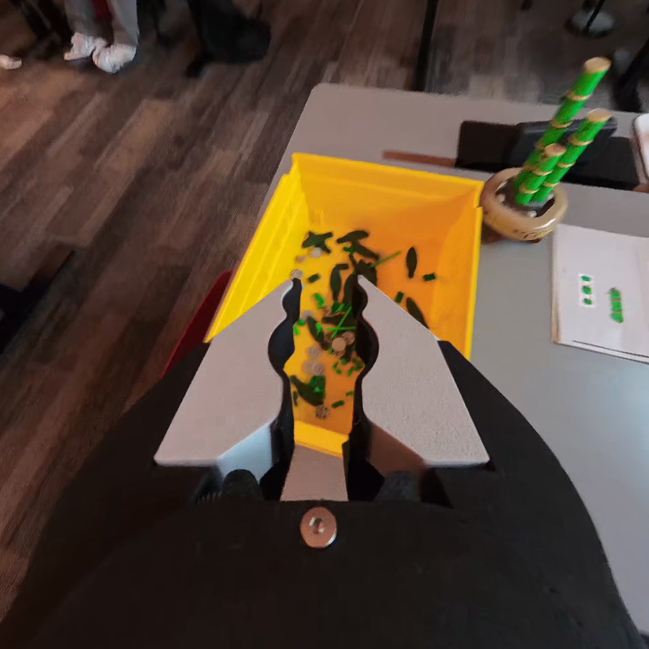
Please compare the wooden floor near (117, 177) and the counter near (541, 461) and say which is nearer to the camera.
the counter

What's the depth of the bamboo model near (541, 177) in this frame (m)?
about 0.330 m

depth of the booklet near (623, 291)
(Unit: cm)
about 37.2 cm

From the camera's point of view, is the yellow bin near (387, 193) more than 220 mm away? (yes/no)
yes

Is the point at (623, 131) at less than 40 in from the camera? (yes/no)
yes

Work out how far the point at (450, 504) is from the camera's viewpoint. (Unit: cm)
about 5.8 cm

